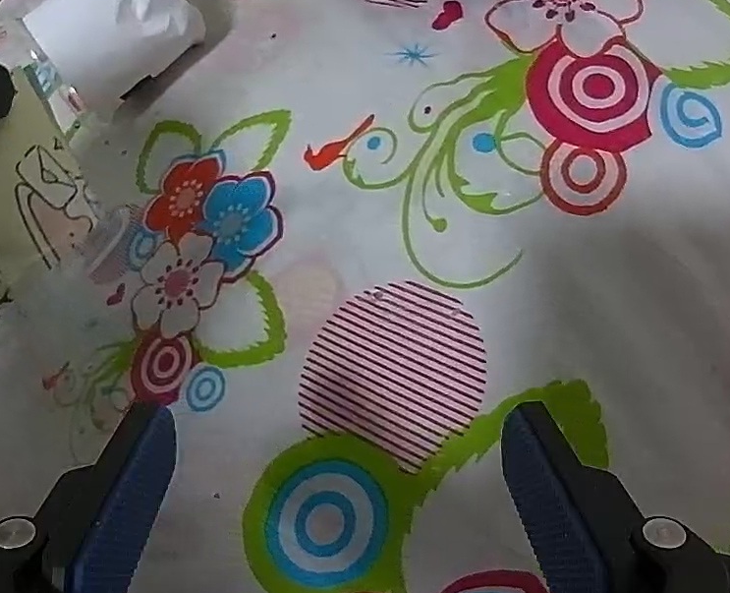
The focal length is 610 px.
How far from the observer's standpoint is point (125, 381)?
214 mm

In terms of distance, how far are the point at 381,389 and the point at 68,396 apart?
0.426ft

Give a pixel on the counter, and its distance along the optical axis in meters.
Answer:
(687, 254), 0.166 meters

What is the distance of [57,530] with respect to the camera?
0.076 meters

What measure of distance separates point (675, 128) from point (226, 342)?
0.564 ft

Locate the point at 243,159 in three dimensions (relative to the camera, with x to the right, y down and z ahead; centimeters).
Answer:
(-4.9, -5.5, 23.6)

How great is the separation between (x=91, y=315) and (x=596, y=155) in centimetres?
20.2

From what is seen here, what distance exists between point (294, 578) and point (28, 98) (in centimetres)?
16.3

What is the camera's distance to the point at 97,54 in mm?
229

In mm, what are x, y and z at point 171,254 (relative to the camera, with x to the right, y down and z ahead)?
(-76, -16, 230)

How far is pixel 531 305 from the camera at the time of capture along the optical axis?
177 millimetres

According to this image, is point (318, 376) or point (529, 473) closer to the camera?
point (529, 473)

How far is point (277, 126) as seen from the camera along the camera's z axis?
9.32 inches

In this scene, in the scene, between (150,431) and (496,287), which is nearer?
(150,431)

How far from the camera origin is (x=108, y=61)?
233 millimetres

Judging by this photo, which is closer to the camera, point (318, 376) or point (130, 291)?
point (318, 376)

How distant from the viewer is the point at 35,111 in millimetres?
153

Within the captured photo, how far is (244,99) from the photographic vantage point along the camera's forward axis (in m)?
0.250
